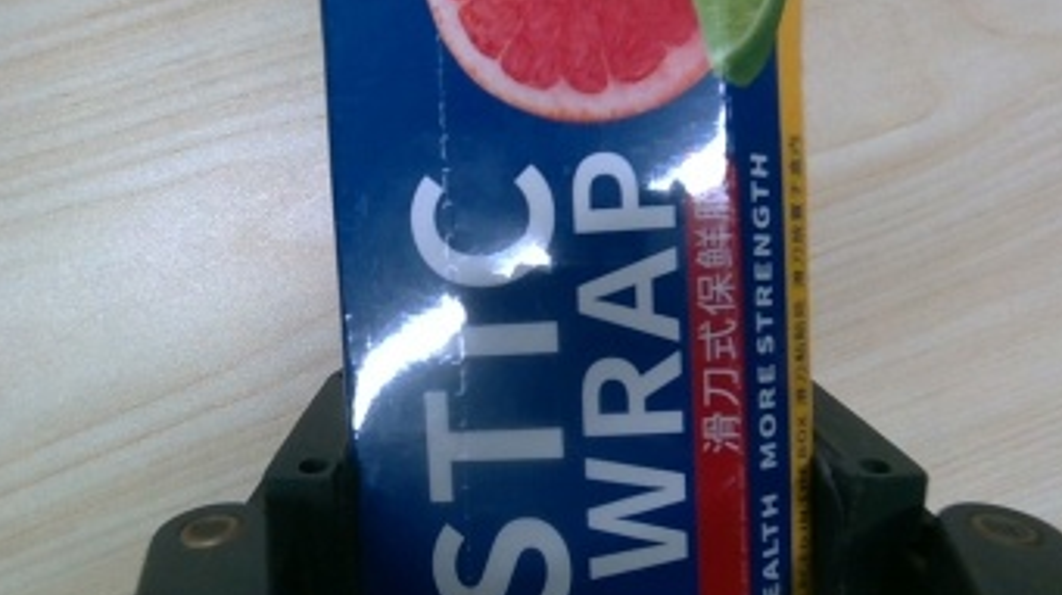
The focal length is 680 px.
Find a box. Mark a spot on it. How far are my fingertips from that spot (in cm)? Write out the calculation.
Where the fingertips would meet: at (553, 409), depth ~ 11.4 cm
Box: at (565, 126), depth ~ 5.7 cm
Ahead = object depth - fingertip depth = 5.7 - 11.4 = -5.7 cm
Right of the fingertips ~ -0.4 cm
Down from the fingertips ~ -2.8 cm
Distance = sqrt(ahead**2 + right**2 + down**2) = sqrt((-5.7)**2 + (-0.4)**2 + (-2.8)**2) = 6.4 cm
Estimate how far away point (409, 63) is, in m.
0.057
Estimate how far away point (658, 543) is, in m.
0.062
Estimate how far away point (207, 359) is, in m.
0.124
